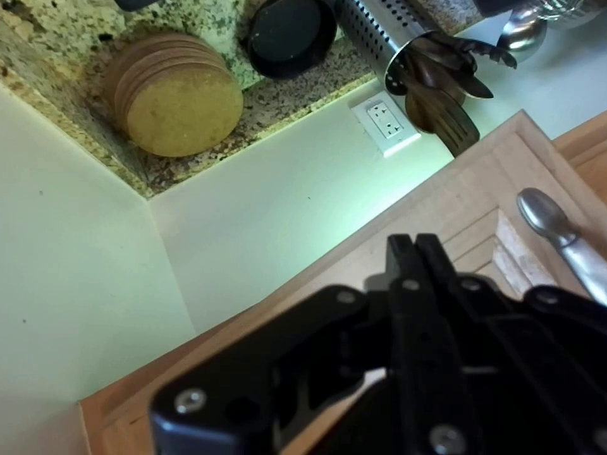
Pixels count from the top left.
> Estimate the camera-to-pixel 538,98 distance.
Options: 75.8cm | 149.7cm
75.8cm
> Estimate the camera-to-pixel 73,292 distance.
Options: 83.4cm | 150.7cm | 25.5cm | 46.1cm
46.1cm
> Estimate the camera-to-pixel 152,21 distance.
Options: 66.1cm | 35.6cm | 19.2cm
66.1cm
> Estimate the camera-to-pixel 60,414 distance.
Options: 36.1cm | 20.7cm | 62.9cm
36.1cm
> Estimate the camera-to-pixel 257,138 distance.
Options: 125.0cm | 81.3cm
81.3cm
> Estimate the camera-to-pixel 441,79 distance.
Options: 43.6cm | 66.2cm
66.2cm
